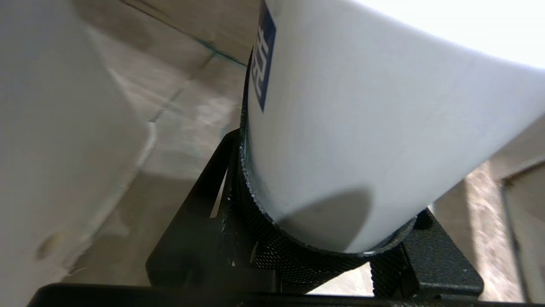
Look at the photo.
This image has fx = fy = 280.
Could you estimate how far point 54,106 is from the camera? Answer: 0.141 meters
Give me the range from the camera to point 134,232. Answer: 0.222 meters
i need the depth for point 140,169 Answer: 0.251 meters
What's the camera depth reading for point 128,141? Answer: 0.227 meters
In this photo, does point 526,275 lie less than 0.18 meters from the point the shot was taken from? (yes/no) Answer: no
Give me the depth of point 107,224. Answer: 0.219 meters
